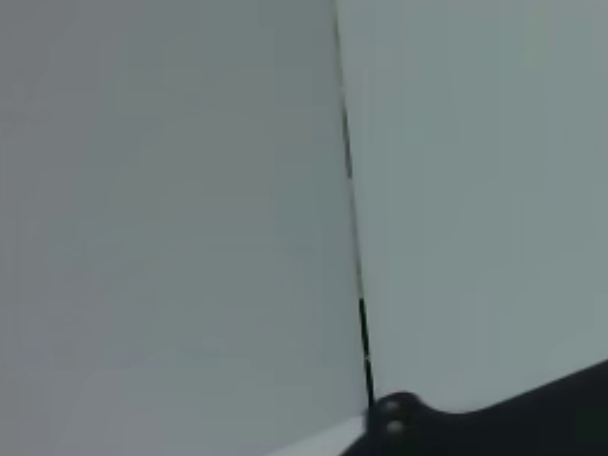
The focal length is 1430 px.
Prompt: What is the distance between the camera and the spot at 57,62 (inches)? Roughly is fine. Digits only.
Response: 27

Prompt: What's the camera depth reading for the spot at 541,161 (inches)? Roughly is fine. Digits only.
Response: 34

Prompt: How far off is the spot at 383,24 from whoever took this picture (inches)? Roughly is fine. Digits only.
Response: 35

